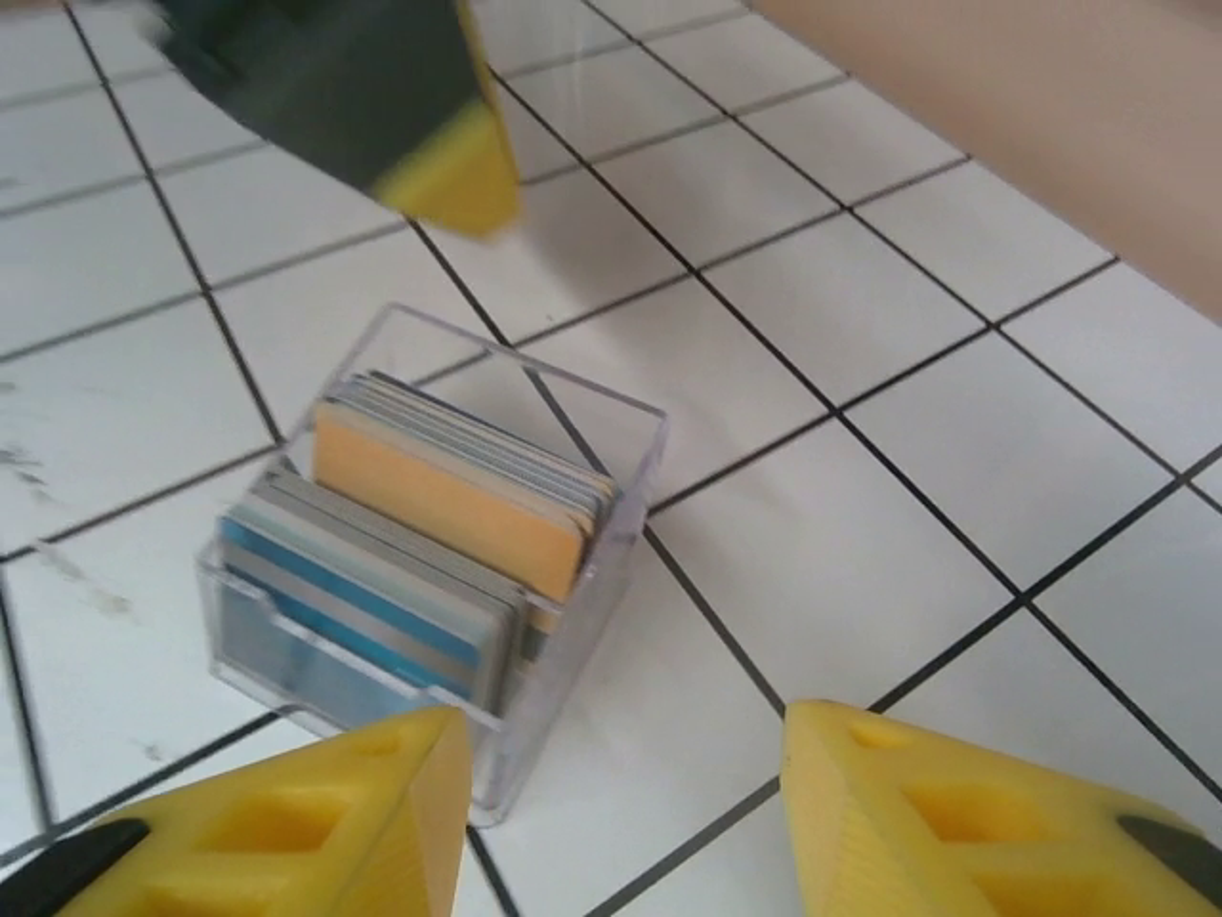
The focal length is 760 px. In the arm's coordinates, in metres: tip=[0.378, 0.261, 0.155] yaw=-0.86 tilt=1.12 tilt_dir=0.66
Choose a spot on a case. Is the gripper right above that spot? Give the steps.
Case: at (264, 654)
Going straight down, the gripper lands at: (580, 908)
Offset right in the image: about -0.096 m
Offset up in the image: about 0.064 m
Image right, in the arm's axes = (cos(yaw), sin(yaw)) = (cos(-0.86), sin(-0.86)) = (0.652, -0.758)
Image up, in the arm's axes = (-sin(yaw), cos(yaw)) = (0.758, 0.652)
Move = offset right * image right + offset up * image up = -0.096 * (0.652, -0.758) + 0.064 * (0.758, 0.652) = (-0.014, 0.114) m
Goal = tip + move = (0.378, 0.261) + (-0.014, 0.114) = (0.364, 0.375) m
Length of the move = sqrt((-0.014)^2 + 0.114^2) = 0.115 m
Lined up (within 0.02 m)? 0.115 >= 0.02, so no
